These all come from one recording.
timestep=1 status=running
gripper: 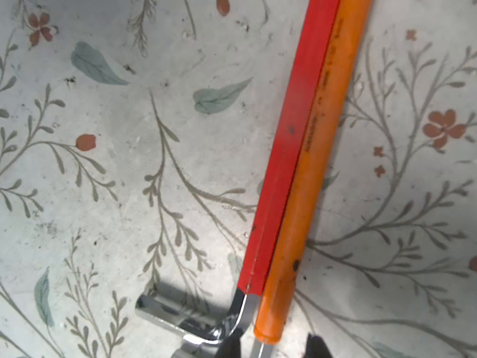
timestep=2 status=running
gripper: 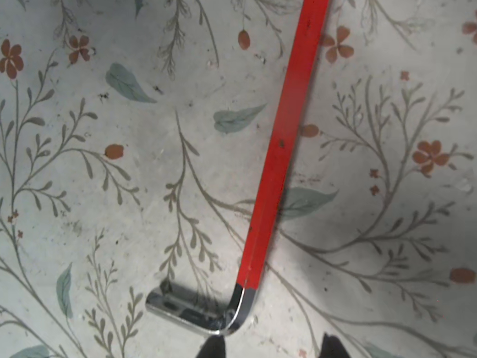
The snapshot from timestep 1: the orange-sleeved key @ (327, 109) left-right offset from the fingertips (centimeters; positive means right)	2.0
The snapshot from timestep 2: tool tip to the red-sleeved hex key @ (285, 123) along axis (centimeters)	6.3
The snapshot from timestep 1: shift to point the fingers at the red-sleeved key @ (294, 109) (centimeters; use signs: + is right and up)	[0.9, 5.8]
